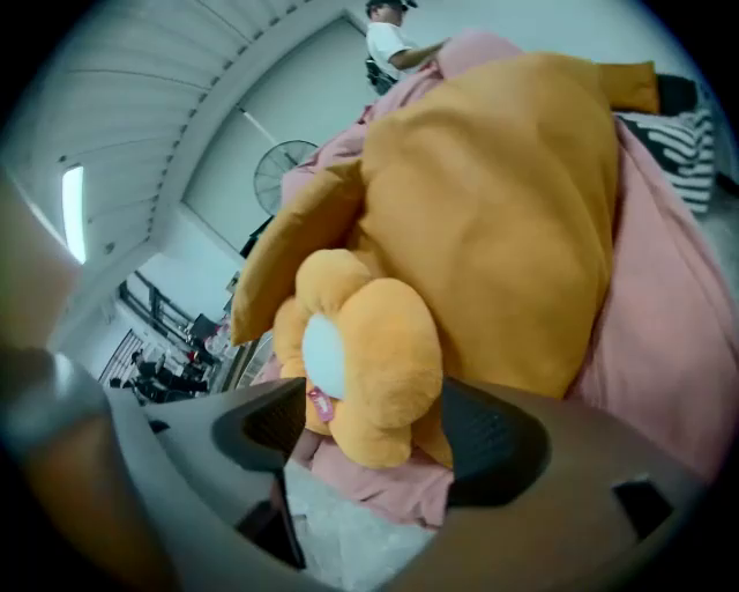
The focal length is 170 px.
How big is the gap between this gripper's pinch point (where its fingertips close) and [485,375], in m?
0.093

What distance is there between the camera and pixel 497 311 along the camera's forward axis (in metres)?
0.099

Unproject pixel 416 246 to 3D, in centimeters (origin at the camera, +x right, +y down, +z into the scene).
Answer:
(4.1, -4.0, 14.8)

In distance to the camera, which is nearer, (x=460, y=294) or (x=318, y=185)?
(x=460, y=294)

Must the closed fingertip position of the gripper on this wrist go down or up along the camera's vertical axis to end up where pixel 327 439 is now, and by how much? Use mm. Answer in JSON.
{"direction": "down", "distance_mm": 230}

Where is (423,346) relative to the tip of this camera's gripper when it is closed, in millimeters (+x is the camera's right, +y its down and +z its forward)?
(46, -13, 15)

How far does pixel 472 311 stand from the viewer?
110 mm

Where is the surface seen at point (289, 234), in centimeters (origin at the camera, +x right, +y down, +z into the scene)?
(-12.2, -8.8, 24.3)

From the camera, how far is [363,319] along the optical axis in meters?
0.151

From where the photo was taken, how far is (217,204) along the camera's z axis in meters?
2.008

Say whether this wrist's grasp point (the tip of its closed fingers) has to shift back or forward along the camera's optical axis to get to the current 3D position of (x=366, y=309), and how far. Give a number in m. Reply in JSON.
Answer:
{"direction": "forward", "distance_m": 0.047}

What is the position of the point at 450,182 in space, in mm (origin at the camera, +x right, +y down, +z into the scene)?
(67, -90, 122)

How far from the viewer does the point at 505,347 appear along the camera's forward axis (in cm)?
9.7

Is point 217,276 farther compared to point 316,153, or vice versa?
point 217,276

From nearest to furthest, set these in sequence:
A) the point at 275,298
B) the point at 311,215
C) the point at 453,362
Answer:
the point at 453,362
the point at 311,215
the point at 275,298

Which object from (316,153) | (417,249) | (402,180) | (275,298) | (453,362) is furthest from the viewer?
(316,153)

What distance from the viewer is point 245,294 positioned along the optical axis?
25.9 centimetres

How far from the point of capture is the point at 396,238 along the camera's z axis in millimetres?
171

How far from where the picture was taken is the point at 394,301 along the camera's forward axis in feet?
0.476

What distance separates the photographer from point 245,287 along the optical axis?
0.847 feet

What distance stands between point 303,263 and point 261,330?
0.506 ft

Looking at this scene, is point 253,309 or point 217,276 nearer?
point 253,309

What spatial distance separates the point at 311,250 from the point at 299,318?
0.359 feet

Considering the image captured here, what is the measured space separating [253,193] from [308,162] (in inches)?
94.17

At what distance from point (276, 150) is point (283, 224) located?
163.8cm

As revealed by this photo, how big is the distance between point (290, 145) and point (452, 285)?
70.67 inches

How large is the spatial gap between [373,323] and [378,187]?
0.171 meters
